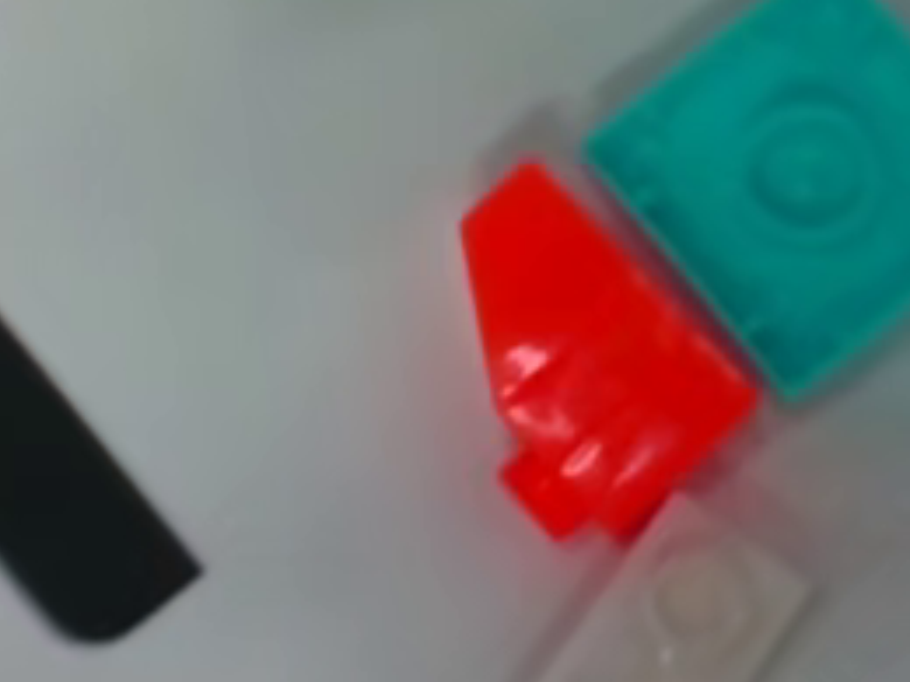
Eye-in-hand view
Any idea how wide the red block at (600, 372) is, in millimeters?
20 millimeters

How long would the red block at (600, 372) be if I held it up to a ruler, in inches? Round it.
1 inch

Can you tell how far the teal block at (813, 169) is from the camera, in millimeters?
204 millimeters

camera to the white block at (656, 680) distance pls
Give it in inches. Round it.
8 inches

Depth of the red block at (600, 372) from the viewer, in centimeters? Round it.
20 centimeters

